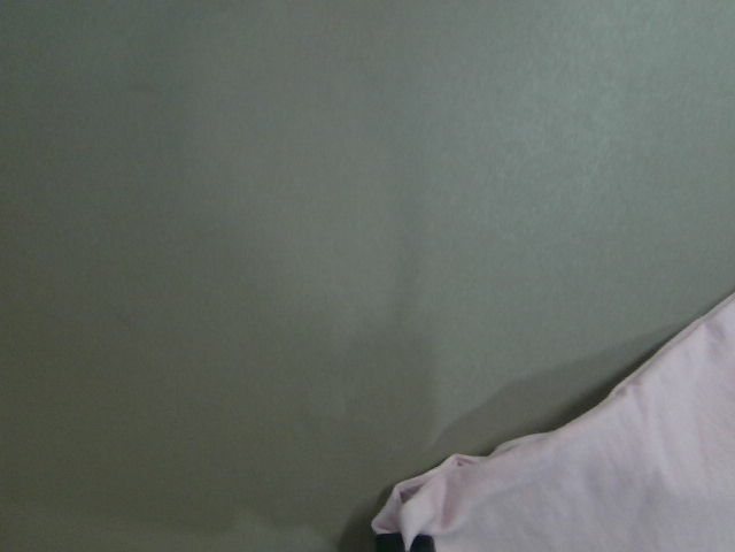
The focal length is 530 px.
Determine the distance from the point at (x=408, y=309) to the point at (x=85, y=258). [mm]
97

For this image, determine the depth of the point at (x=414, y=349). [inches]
6.7

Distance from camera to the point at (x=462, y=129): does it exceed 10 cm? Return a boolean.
True

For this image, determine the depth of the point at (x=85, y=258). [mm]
155

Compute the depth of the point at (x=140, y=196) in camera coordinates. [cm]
15.8

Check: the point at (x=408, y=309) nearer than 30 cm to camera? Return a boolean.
True

